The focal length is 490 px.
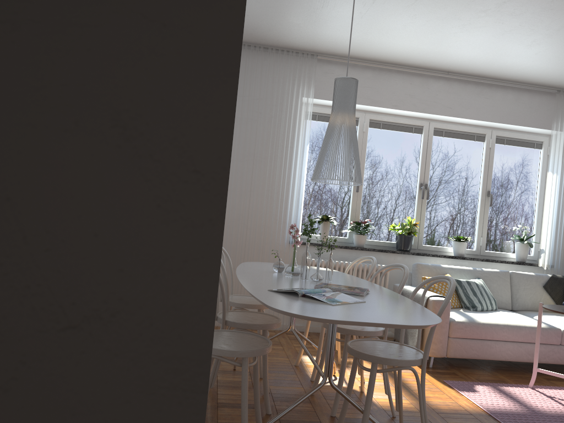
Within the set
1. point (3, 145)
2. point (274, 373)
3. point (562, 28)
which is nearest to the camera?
point (3, 145)

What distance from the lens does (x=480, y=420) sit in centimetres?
307

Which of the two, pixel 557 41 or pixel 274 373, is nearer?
pixel 274 373

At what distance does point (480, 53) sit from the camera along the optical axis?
15.3 ft

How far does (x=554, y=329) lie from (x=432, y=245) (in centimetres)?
161

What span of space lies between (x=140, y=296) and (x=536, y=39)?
15.8ft

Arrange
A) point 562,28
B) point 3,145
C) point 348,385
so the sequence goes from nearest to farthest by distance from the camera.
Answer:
point 3,145 < point 348,385 < point 562,28

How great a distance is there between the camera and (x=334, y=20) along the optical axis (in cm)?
423

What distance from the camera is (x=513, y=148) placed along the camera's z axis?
5713 millimetres

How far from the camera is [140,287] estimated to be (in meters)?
0.32

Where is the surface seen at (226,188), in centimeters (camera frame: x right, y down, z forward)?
(-4, -2, 33)

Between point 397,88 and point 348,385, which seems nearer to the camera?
point 348,385

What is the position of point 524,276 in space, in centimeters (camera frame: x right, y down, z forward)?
(253, 59, 511)

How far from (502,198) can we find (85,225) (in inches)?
237

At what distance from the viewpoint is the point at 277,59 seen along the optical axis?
5003mm

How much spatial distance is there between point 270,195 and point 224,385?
223cm

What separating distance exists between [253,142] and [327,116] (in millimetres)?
977

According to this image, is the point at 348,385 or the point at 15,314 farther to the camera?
the point at 348,385

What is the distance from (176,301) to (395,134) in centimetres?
546

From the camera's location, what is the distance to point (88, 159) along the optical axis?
0.32m

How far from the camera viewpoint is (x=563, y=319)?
15.2 feet

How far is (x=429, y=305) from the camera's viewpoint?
419 centimetres

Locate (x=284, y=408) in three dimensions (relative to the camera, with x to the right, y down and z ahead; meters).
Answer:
(0.01, 1.14, 2.95)
